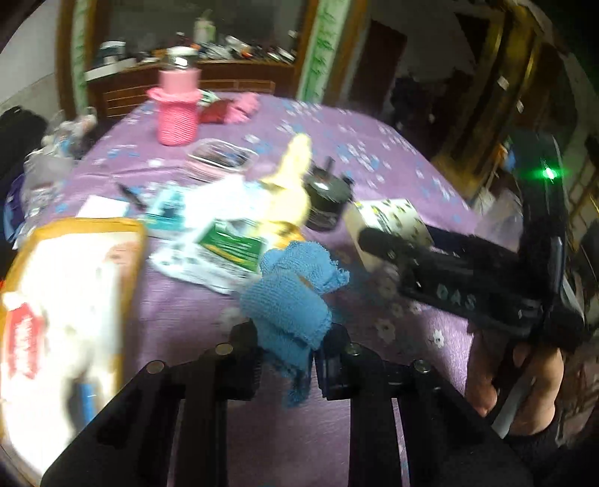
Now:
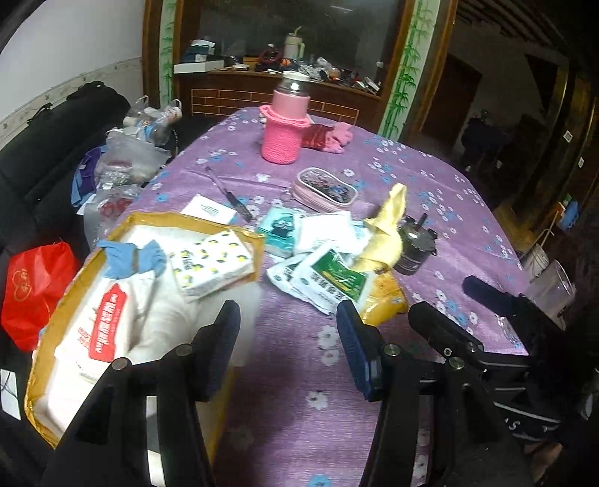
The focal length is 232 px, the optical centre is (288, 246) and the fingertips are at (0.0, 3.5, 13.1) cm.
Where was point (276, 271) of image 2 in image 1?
[163, 255]
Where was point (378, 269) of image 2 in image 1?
[283, 231]
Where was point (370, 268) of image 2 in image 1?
[271, 231]
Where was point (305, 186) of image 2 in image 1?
[196, 160]
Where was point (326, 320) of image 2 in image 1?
[226, 301]
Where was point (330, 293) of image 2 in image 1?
[223, 269]
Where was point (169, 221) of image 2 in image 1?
[63, 229]
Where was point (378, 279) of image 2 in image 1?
[282, 242]
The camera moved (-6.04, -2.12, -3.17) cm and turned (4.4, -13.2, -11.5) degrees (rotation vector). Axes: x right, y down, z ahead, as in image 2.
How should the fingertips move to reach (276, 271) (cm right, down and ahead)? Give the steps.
Same point in image 1: (163, 255)
Lens distortion: too large to triangulate
Depth: about 25.2 cm
Right of the camera = (x - centre x) * depth / focal length = (276 - 288) * 25.2 / 232 = -1.3 cm
Down from the camera = (y - centre y) * depth / focal length = (271 - 246) * 25.2 / 232 = 2.7 cm
Offset = (right, down, depth) - fingertips = (-1.3, 2.7, 25.2) - (0.0, 3.5, 13.1) = (-1.3, -0.8, 12.1) cm
Is that point where the fingertips would close? no
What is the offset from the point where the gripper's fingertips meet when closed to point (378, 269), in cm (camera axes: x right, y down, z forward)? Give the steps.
Same point in image 1: (283, 231)
Lens distortion: too large to triangulate
Depth: about 26.8 cm
Right of the camera: about 11.1 cm
Down from the camera: about 2.9 cm
Offset = (right, down, depth) - fingertips = (11.1, 2.9, 26.8) - (0.0, 3.5, 13.1) = (11.1, -0.6, 13.7) cm
Is that point where the fingertips would close? no
